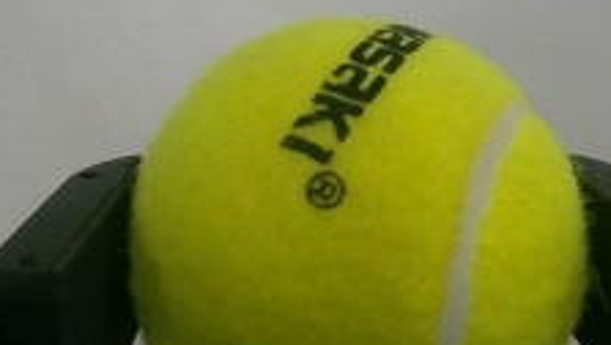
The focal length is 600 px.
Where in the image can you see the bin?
Not in frame

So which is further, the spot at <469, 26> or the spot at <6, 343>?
spot at <469, 26>

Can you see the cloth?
No

